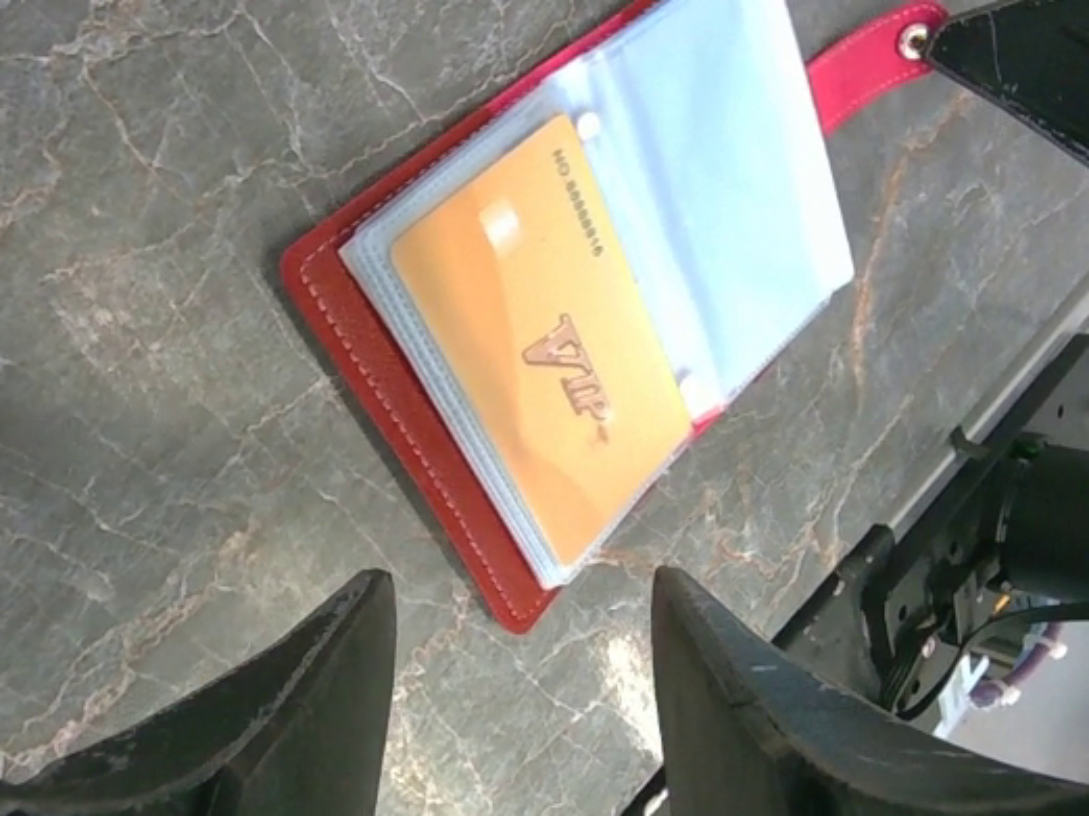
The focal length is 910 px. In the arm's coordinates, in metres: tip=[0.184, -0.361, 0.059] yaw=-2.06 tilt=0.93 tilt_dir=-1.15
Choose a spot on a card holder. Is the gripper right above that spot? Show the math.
Card holder: pixel (409, 418)
Going straight down, the gripper lands at: (364, 532)
Gap right in the picture: about 0.007 m
Gap up in the picture: about 0.024 m
Picture right, in the arm's axes = (cos(yaw), sin(yaw)) = (cos(-2.06), sin(-2.06)) = (-0.470, -0.883)
Picture up, in the arm's axes = (-sin(yaw), cos(yaw)) = (0.883, -0.470)
Move = gap right * picture right + gap up * picture up = 0.007 * (-0.470, -0.883) + 0.024 * (0.883, -0.470) = (0.018, -0.017) m
Target = tip + move = (0.184, -0.361) + (0.018, -0.017) = (0.202, -0.378) m
Length of the move = sqrt(0.018^2 + (-0.017)^2) = 0.025 m
Lined up (within 0.02 m)? 0.025 >= 0.02, so no
